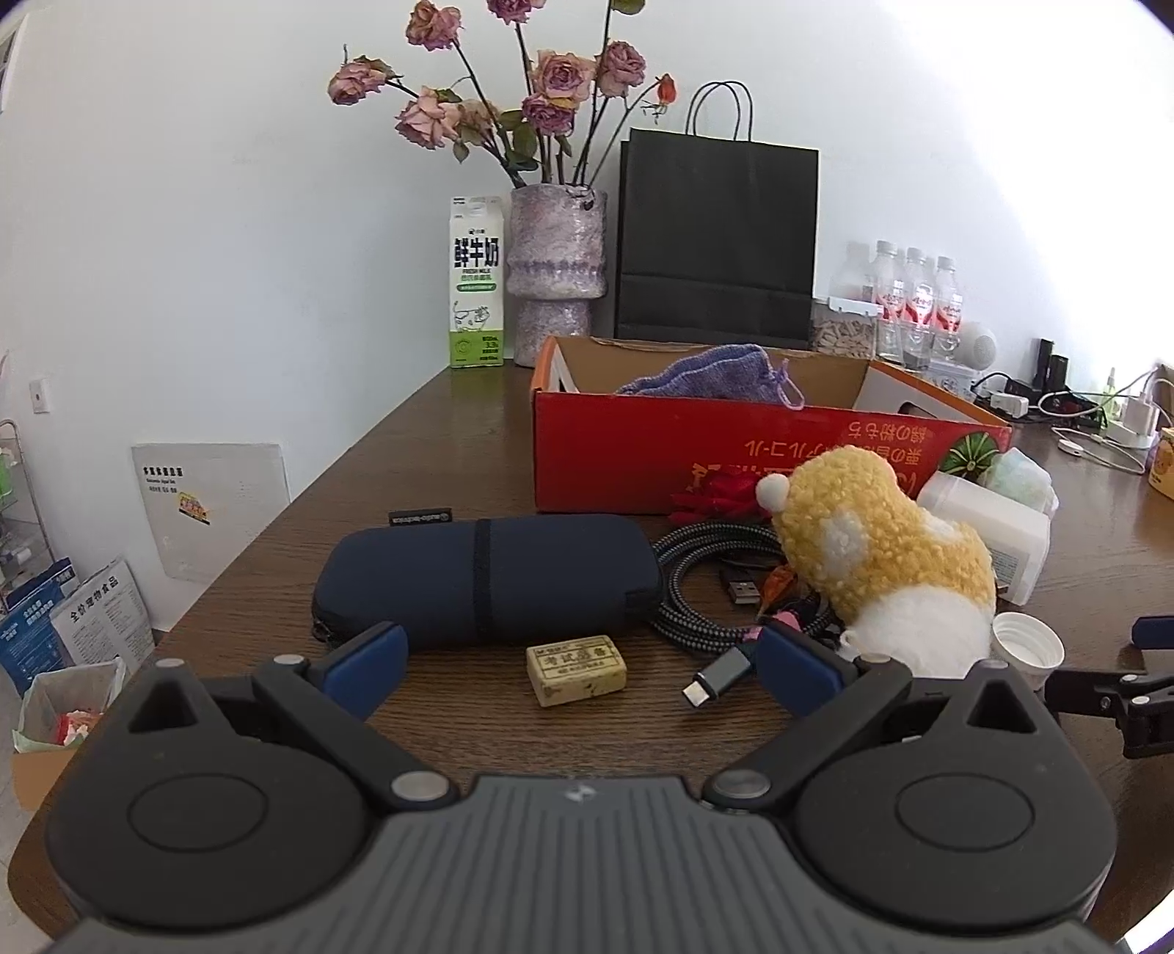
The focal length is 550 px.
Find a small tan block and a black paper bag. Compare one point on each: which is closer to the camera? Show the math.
Small tan block: pixel (576, 670), depth ≈ 18.3 cm
Black paper bag: pixel (716, 243), depth ≈ 63.8 cm
Compare the depths: 18.3 < 63.8
Closer to the camera: small tan block
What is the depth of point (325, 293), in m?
0.772
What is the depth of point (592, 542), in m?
0.223
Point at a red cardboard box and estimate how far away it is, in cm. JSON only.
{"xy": [734, 455], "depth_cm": 29.9}
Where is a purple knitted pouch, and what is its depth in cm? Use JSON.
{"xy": [703, 375], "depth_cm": 27.4}
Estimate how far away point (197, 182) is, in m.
0.679
